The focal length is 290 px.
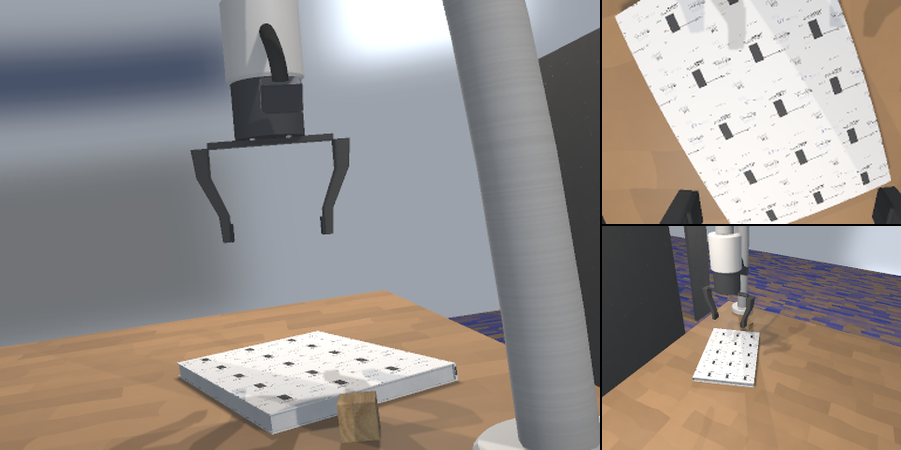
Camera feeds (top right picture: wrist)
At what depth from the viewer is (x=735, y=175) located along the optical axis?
255mm

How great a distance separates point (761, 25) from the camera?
0.21m

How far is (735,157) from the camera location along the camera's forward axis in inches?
9.83

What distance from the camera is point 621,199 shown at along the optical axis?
0.928 feet

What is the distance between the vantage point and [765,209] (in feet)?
0.88

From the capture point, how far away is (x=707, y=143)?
0.24 metres

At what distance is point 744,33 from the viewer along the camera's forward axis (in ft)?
0.71
